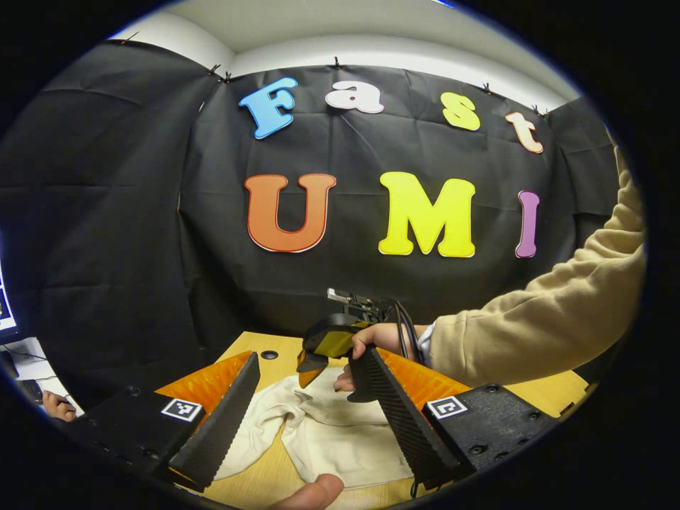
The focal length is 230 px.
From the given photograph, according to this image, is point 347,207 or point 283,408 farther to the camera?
point 347,207

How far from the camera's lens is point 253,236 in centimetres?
69.3

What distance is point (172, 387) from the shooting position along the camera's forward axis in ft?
0.22

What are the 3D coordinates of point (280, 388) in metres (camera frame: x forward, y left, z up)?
(0.403, 0.121, -0.332)

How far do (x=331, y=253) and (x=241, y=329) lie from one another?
44.7 centimetres

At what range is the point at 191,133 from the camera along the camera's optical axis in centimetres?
63.3

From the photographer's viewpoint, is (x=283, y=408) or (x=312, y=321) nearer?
(x=283, y=408)

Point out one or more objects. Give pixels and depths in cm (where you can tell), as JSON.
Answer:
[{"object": "black cloth wall", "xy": [134, 212], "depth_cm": 47.3}, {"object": "tan sleeve", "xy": [545, 319]}]

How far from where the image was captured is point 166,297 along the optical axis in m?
0.60

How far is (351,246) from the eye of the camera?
69.2 cm

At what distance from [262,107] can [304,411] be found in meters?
1.09

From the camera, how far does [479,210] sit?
0.68m

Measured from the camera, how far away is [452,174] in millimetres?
676

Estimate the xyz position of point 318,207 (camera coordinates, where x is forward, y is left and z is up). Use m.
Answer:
(0.693, 0.066, 0.170)

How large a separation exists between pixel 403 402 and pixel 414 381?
22 mm

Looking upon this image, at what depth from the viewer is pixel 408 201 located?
67.5cm

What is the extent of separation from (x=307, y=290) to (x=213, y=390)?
62.4cm
